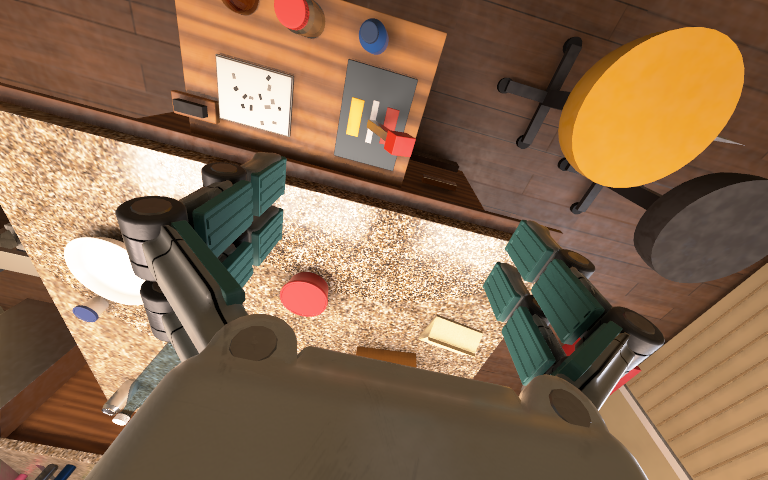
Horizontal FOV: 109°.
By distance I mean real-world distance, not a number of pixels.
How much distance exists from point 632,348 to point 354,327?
37.07 inches

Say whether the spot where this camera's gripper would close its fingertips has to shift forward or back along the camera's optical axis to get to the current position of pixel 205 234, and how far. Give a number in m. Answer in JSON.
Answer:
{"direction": "back", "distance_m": 0.066}

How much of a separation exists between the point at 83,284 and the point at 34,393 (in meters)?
2.21

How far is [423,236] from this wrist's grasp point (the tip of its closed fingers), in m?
0.61

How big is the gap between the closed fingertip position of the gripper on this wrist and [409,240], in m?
0.62

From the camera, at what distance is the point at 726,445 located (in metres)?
1.74

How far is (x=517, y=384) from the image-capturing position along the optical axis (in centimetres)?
267.0

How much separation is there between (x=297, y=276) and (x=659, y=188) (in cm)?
205.5

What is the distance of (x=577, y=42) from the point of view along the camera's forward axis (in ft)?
4.09

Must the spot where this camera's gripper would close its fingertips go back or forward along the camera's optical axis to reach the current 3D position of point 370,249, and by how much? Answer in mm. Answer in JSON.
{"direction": "forward", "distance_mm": 639}

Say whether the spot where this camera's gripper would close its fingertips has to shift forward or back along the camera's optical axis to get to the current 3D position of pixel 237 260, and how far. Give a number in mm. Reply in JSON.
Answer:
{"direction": "back", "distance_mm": 41}

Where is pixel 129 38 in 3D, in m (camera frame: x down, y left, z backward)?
(-1.006, 1.270, -1.371)

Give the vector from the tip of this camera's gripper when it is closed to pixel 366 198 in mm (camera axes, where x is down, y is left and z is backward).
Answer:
(-107, 54, -597)

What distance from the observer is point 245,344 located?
0.05 metres

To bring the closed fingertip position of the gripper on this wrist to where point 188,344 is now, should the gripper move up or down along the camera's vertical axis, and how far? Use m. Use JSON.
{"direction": "down", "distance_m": 0.036}

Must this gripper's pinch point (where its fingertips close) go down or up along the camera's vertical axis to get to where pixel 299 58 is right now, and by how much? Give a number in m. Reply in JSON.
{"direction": "up", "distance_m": 0.422}

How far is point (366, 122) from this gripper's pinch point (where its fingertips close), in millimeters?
634

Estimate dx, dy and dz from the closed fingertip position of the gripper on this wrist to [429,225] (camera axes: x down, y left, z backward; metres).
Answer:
(-0.033, -0.115, -0.587)

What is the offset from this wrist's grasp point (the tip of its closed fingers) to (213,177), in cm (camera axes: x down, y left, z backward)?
(-1.6, 6.7, 5.1)

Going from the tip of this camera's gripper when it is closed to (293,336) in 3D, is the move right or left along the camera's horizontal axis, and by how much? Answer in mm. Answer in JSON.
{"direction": "left", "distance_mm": 24}
